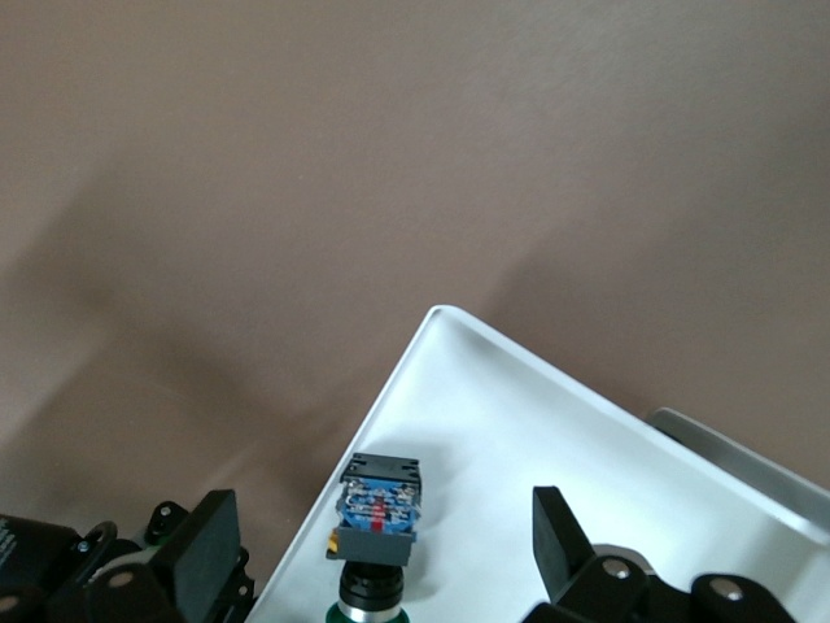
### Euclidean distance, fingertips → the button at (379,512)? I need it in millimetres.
83

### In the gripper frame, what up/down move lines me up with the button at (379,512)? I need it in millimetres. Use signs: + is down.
43

